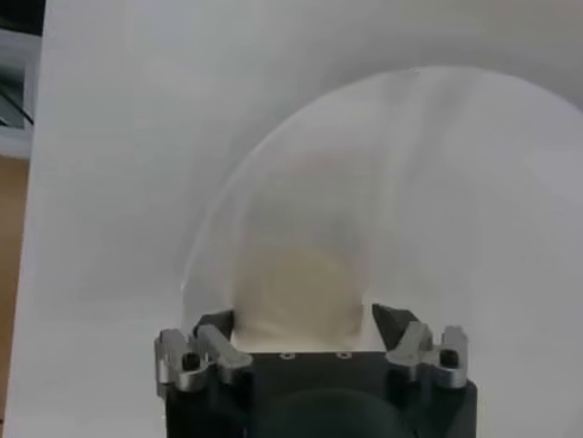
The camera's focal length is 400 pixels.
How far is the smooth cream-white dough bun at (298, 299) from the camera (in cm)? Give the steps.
Actual size ≈ 8.1 cm
Edges: (234, 299), (361, 299)
Size in pixels = 361 - 234 = 127 px
Distance = focal length · actual size / size in pixels = 400 · 8.1 / 127 = 25.5 cm
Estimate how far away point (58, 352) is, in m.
0.24
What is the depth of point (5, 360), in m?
1.03
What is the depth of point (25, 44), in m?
0.72
